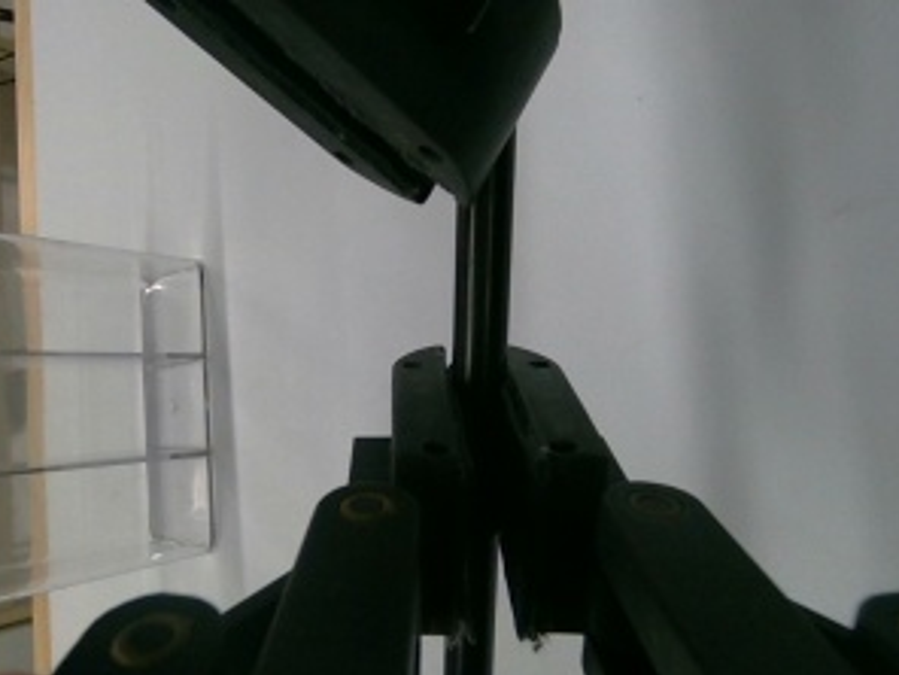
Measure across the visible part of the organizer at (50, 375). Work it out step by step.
Real size ≈ 12.4 cm
Edges: (45, 243), (54, 589)
Size in the image = √((54 - 45)² + (589 - 243)²) = 346 px
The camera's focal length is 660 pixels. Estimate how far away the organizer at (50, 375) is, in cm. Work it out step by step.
Depth = focal length · real size / size in the image = 660 · 12.4 / 346 = 23.7 cm
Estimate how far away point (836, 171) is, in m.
0.131
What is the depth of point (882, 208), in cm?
12.5
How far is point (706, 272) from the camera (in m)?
0.148
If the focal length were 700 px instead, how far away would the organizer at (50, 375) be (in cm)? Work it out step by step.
Depth = focal length · real size / size in the image = 700 · 12.4 / 346 = 25.1 cm
